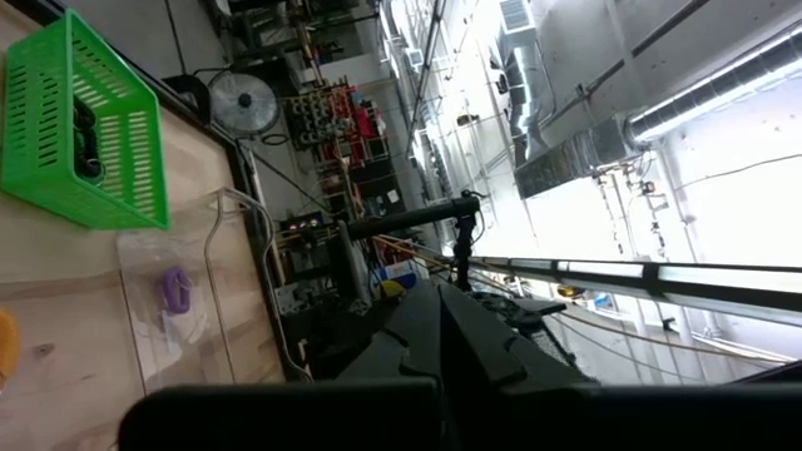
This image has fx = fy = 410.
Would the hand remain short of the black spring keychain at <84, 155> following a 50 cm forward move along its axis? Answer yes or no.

No.

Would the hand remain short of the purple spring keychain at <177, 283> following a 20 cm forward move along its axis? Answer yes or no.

Yes.

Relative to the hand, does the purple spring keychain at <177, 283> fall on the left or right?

Going by the photo, left.

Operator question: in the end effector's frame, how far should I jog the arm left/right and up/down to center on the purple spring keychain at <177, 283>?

The gripper should go 26.8 cm to the left and 15.8 cm down.

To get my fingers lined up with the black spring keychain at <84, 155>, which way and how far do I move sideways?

Probably 29.4 cm to the left.

